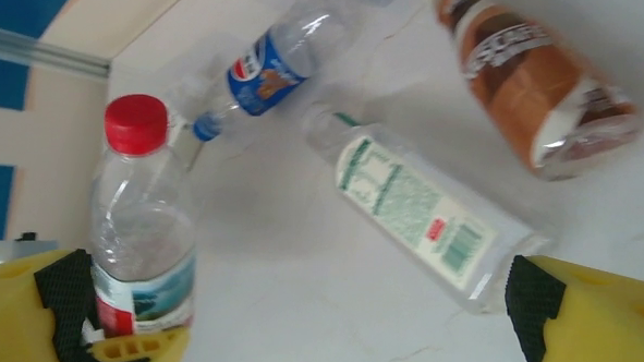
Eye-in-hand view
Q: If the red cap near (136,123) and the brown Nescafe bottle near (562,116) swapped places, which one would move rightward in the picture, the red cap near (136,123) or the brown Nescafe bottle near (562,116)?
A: The red cap
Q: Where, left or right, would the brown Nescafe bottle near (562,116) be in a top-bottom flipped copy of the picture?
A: Right
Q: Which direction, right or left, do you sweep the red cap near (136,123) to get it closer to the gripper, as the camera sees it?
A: Right
